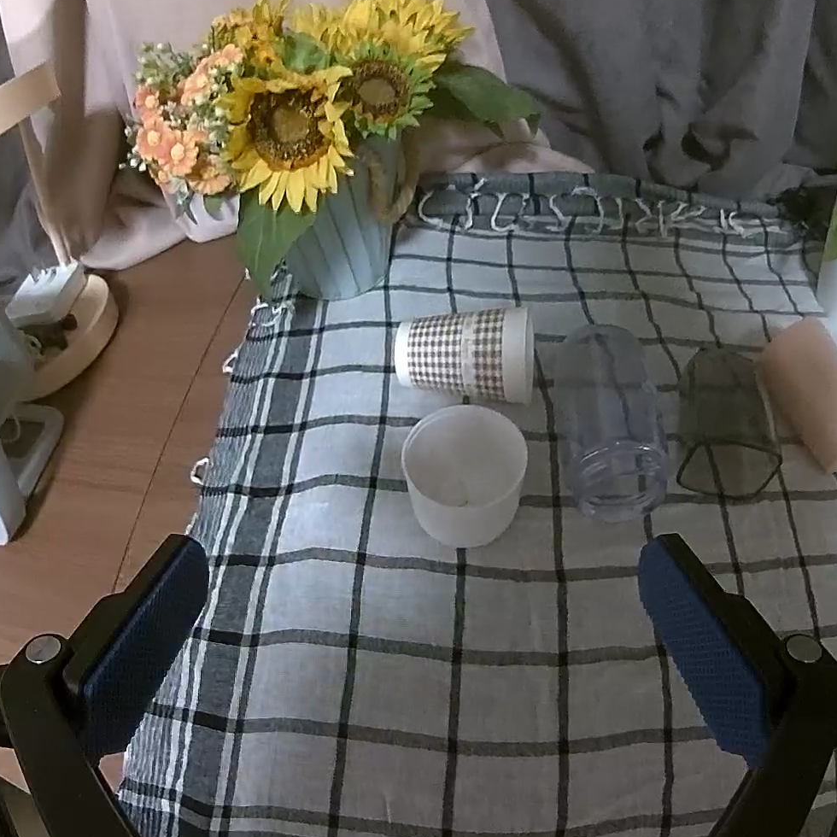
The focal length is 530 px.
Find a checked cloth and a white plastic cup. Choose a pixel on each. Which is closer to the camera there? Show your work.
Checked cloth: at (388, 721), depth: about 23.9 cm
White plastic cup: at (464, 459), depth: about 28.9 cm
Compare the depths: 23.9 < 28.9
Closer: checked cloth
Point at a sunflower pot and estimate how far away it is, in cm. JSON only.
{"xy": [341, 258], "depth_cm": 44.0}
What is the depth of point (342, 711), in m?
0.243
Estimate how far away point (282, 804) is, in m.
0.206
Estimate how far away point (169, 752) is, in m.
0.221
